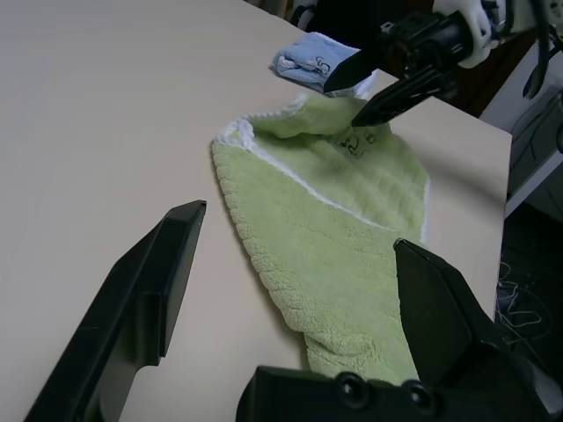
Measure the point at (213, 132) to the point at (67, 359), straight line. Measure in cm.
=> 36.0
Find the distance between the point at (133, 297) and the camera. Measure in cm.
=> 7.4
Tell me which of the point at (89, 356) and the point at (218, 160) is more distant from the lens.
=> point at (218, 160)
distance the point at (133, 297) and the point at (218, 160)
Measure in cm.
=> 29.3
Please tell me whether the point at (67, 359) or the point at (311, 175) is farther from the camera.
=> point at (311, 175)
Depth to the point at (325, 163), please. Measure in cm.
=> 40.2
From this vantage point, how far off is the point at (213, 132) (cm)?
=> 39.8
